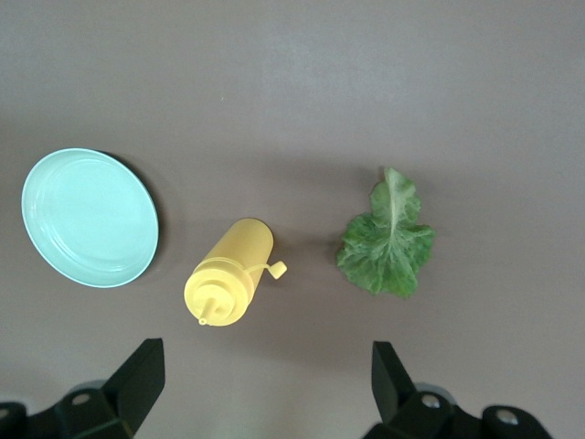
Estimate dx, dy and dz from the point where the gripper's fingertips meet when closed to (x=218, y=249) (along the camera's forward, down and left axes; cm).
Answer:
(21.0, -3.0, 6.9)

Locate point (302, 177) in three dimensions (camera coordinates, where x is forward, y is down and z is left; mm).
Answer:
(453, -55, -9)

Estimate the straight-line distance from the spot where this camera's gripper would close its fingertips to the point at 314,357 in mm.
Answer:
396

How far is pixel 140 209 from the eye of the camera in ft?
1.597

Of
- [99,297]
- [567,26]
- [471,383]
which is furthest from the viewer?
[99,297]

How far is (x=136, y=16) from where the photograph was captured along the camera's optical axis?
0.421m

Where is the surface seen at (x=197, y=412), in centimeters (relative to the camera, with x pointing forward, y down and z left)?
(59.0, 32.1, 16.3)

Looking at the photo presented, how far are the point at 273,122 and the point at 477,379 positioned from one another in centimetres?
46.1

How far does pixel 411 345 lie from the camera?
1.656 feet

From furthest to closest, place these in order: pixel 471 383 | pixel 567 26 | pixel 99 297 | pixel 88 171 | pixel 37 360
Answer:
1. pixel 37 360
2. pixel 99 297
3. pixel 471 383
4. pixel 88 171
5. pixel 567 26

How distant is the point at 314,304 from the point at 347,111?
265 millimetres

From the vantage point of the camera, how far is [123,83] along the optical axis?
44.6 cm

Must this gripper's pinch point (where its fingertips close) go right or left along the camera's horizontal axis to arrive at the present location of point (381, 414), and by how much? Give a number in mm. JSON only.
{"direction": "right", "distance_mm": 43}

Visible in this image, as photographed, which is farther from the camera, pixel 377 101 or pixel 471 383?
pixel 471 383

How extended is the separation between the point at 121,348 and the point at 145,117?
1.216ft

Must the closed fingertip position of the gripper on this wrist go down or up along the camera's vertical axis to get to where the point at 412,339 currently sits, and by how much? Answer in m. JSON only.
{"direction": "down", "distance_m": 0.109}

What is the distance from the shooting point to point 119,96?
1.481 ft

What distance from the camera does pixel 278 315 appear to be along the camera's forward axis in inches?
20.32

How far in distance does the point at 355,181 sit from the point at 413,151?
7.9cm

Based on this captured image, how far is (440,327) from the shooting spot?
491 millimetres

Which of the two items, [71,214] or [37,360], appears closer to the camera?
[71,214]

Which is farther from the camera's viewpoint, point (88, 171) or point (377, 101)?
point (88, 171)

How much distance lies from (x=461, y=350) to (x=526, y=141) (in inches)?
11.53

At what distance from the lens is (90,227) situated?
50.5 centimetres

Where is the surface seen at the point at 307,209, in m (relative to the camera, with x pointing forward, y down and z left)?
(0.465, -0.015, -0.017)

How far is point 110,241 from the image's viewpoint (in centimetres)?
50.9

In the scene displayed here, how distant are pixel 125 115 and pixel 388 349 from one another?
1.481ft
